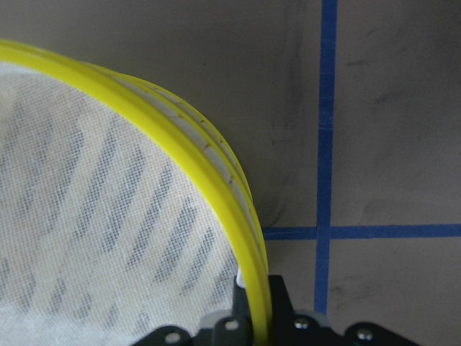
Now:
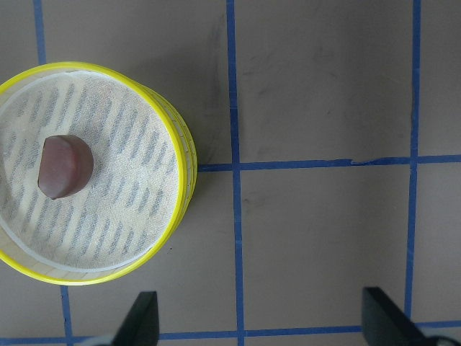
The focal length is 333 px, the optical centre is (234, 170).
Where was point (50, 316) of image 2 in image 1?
out of view
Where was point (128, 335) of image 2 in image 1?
on the gripper
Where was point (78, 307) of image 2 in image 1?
out of view
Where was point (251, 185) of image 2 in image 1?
[347, 265]
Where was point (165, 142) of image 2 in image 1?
[209, 230]
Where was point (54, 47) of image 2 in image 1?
out of view
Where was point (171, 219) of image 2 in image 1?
out of view
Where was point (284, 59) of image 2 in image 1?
[432, 35]
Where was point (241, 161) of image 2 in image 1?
[334, 223]
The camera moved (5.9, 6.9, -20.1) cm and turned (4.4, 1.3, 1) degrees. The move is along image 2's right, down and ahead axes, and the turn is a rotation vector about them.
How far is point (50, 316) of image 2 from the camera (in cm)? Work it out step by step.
In image 1: out of view, so can't triangulate
Estimated depth ≈ 46.9 cm
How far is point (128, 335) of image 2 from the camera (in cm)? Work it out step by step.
In image 1: it moves with the camera, so can't triangulate
Estimated depth ≈ 11.0 cm
